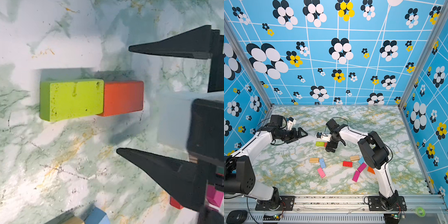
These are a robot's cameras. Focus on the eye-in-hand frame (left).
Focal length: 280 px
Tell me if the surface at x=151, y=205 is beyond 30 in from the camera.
No

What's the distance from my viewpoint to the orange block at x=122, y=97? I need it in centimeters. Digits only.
28.0

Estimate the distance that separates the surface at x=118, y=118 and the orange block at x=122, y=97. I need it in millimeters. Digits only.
30

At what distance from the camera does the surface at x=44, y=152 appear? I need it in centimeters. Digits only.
23.6

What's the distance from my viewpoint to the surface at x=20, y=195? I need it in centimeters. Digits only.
22.4

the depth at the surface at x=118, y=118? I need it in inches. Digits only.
11.9

